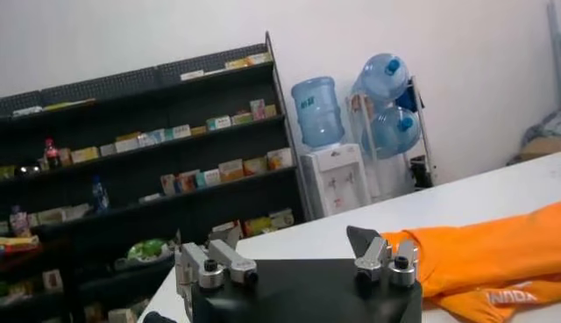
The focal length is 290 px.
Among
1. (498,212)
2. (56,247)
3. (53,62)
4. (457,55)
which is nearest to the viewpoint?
(498,212)

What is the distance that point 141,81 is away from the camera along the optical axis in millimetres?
1827

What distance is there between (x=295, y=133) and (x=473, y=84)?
141.1 centimetres

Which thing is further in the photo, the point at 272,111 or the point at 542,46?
the point at 542,46

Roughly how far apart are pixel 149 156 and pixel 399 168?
1.74m

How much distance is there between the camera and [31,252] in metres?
1.32

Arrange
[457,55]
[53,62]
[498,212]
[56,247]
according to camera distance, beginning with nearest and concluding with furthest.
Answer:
[498,212] → [56,247] → [53,62] → [457,55]

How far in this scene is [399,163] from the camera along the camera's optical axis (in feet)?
6.89

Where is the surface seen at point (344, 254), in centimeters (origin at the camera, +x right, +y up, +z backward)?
(10.2, -15.0, -47.5)

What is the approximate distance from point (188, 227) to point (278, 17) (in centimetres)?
152.8

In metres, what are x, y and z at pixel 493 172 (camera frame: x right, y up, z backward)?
(0.529, -0.021, -0.718)

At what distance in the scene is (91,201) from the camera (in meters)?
1.85

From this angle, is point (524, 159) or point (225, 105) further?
point (524, 159)

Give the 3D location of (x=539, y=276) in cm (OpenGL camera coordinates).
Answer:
(26.6, -11.6, -29.7)

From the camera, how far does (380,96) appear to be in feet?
5.50

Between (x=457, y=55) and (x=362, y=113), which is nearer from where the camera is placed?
(x=362, y=113)

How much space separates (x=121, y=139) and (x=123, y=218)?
1.725 feet

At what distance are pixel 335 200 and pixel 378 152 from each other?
41.5 cm

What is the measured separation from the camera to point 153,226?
6.191 feet

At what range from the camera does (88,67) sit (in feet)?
5.93

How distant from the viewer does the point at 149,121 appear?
184.6cm

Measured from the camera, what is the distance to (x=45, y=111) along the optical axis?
1540 millimetres

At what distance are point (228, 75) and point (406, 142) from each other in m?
1.09
